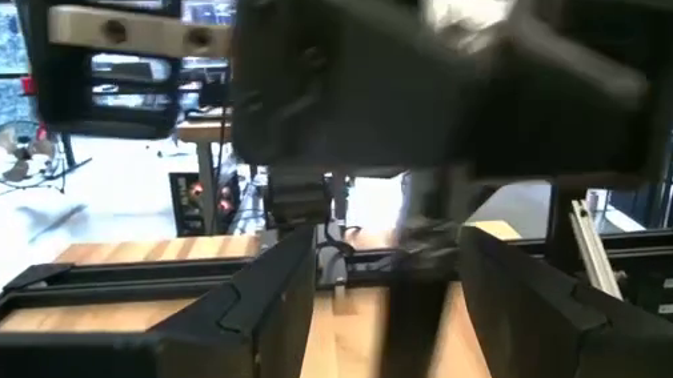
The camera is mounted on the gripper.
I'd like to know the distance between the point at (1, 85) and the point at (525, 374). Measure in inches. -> 178.8 in
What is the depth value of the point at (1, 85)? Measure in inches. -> 140.2 in
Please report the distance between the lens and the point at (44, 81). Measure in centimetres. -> 12.2 cm
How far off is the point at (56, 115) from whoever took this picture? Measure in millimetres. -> 126 mm
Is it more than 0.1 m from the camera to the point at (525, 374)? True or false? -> false
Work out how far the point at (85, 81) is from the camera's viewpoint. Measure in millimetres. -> 125 mm
